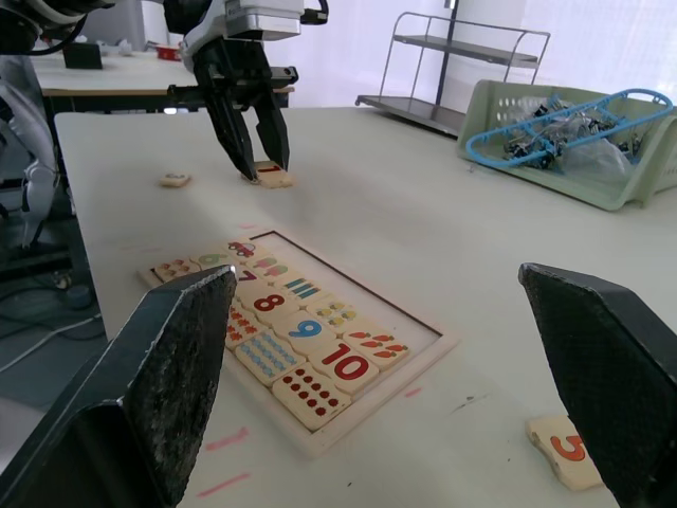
[request] Depth reading at the spot at pixel x=599, y=182?
[reply] Approx. 55.4 cm.
[request] How far is the spot at pixel x=442, y=397 from the spot at pixel x=500, y=451?
[reply] Approx. 3.9 cm.
[request] i need the depth for the spot at pixel x=123, y=246
[reply] Approx. 34.0 cm.
[request] What's the distance to the spot at pixel x=500, y=451 from the camera position?
[reply] Approx. 19.8 cm.
[request] In terms of depth, which comes first from the camera: the spot at pixel x=442, y=397 or the spot at pixel x=478, y=345?
[reply] The spot at pixel x=442, y=397.
[request] i need the depth for the spot at pixel x=504, y=491
[reply] Approx. 18.0 cm.
[request] Estimate the camera's range to the spot at pixel x=239, y=252.
[reply] Approx. 33.4 cm.
[request] What's the as-the-crow-flies distance from the spot at pixel x=599, y=182 to the spot at pixel x=478, y=345?
[reply] Approx. 42.4 cm.
